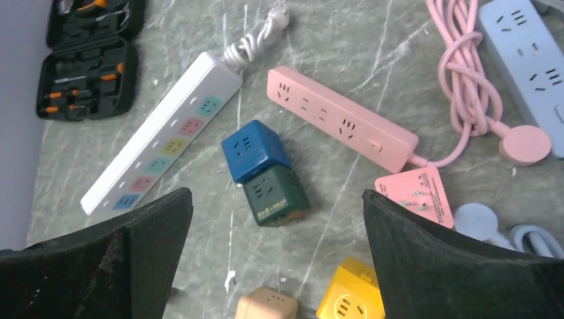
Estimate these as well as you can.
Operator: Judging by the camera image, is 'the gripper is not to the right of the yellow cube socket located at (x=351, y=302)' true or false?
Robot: True
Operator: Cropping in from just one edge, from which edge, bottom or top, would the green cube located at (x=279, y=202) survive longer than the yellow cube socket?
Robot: Bottom
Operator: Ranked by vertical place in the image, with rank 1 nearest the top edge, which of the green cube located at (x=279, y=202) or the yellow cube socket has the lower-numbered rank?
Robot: The green cube
